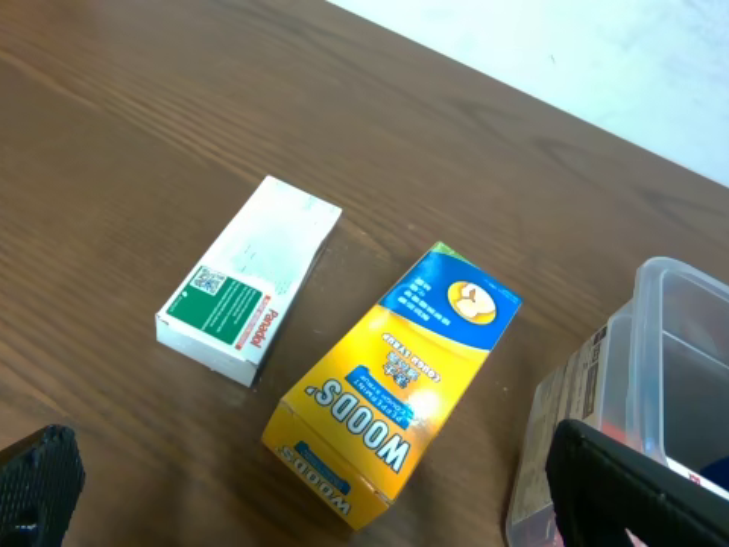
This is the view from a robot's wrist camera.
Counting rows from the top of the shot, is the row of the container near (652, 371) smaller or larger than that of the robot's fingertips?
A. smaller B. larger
A
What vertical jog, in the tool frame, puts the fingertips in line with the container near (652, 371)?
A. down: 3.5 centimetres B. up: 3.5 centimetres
A
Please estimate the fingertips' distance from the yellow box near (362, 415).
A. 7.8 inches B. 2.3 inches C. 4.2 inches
C
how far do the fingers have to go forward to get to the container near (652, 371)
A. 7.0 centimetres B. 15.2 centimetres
A
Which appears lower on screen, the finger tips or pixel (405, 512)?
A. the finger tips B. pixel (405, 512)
B
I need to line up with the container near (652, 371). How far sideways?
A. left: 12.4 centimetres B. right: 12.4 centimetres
B
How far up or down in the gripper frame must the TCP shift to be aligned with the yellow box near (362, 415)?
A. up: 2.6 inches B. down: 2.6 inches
B
